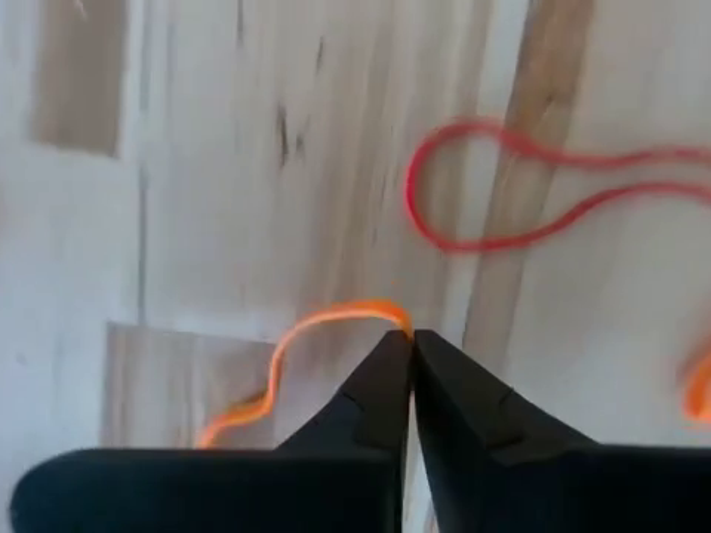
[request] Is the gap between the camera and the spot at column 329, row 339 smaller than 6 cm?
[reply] nope
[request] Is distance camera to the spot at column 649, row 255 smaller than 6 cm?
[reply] nope
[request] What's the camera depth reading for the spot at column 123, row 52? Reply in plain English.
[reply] Relative to the camera, the spot at column 123, row 52 sits at a depth of 10.7 cm.
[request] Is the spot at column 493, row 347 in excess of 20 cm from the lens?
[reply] nope
